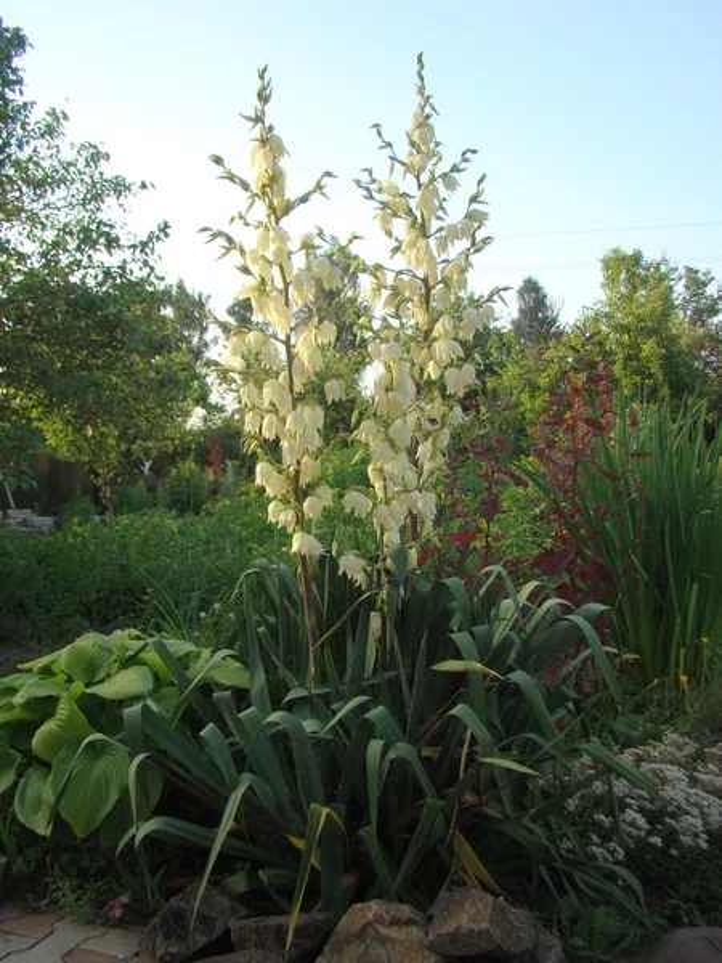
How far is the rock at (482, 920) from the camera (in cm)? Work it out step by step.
Edges: (428, 921), (537, 929)
True size ≈ 25.3 cm
Size in pixels = sqrt((537 - 428)^2 + (929 - 921)^2) = 109 px
Focal length ≈ 880 px
Distance = focal length * true size / size in pixels = 880 * 25.3 / 109 = 204.3 cm
